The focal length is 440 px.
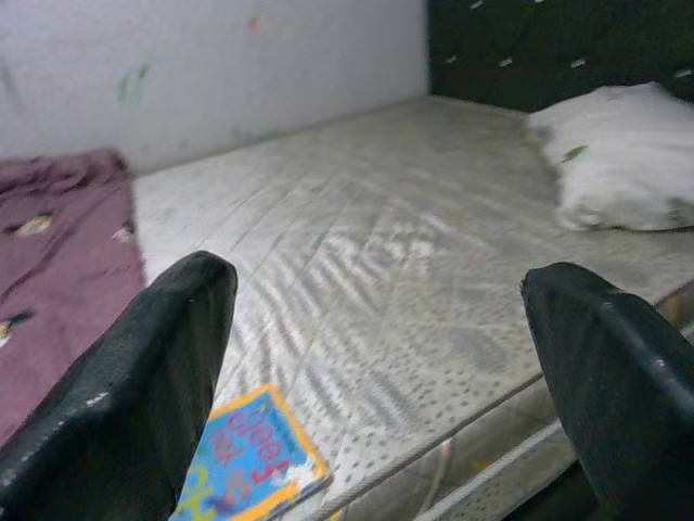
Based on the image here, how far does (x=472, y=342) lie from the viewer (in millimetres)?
623

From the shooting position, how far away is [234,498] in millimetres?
467

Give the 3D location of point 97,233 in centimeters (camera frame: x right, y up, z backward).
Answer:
(-59.1, 5.0, -104.7)

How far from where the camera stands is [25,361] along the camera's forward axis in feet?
2.262

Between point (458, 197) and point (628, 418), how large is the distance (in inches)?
38.96

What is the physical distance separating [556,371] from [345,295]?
0.667 metres

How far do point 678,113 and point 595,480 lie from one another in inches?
41.22

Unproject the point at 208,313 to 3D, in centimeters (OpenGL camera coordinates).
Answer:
(-2.6, -1.1, -8.5)

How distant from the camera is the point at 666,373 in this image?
0.062 m

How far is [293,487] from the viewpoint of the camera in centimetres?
47.1

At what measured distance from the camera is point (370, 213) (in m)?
1.008

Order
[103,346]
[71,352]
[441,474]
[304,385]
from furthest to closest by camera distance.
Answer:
[71,352]
[304,385]
[441,474]
[103,346]

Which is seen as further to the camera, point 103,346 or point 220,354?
point 220,354

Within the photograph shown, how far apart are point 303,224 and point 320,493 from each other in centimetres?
63.1

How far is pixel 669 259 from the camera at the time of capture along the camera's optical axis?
72.2 cm

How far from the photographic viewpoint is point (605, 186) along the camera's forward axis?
780mm

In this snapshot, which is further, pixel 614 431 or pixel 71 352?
pixel 71 352

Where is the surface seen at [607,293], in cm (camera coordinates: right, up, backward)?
(4.7, -0.7, -7.9)

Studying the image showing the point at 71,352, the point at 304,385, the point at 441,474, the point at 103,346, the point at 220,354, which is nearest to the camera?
the point at 103,346

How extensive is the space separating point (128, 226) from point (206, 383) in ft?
3.708

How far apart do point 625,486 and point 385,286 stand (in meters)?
0.694

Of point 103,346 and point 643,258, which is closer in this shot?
point 103,346

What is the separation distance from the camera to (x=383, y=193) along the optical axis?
1.094 metres
